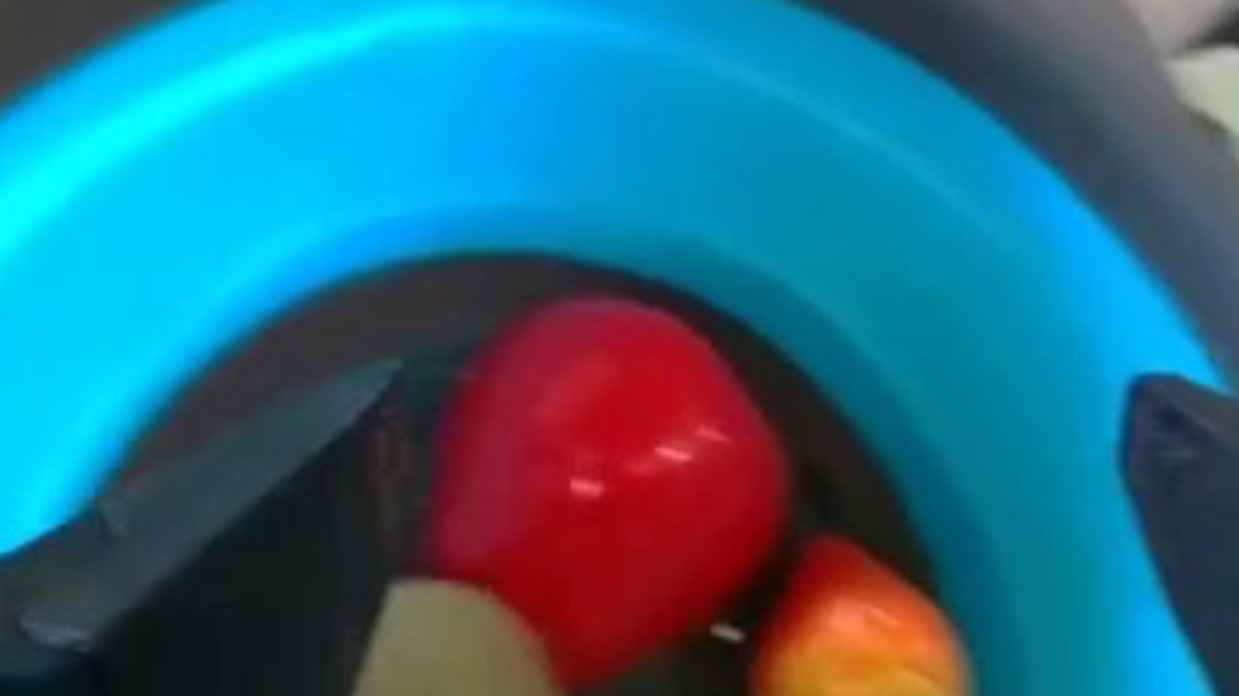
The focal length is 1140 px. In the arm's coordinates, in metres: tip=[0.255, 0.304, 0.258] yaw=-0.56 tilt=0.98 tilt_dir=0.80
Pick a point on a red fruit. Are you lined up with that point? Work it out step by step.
Red fruit: pixel (610, 463)
Going straight down, the gripper lands at: (596, 620)
Offset right in the picture: about -0.001 m
Offset up in the picture: about 0.021 m
Picture right, in the arm's axes = (cos(yaw), sin(yaw)) = (cos(-0.56), sin(-0.56)) = (0.847, -0.531)
Picture up, in the arm's axes = (-sin(yaw), cos(yaw)) = (0.531, 0.847)
Move = offset right * picture right + offset up * picture up = -0.001 * (0.847, -0.531) + 0.021 * (0.531, 0.847) = (0.010, 0.018) m
Target = tip + move = (0.255, 0.304) + (0.010, 0.018) = (0.265, 0.322) m
Length of the move = sqrt(0.010^2 + 0.018^2) = 0.021 m
Lined up (within 0.02 m)? 0.021 >= 0.02, so no
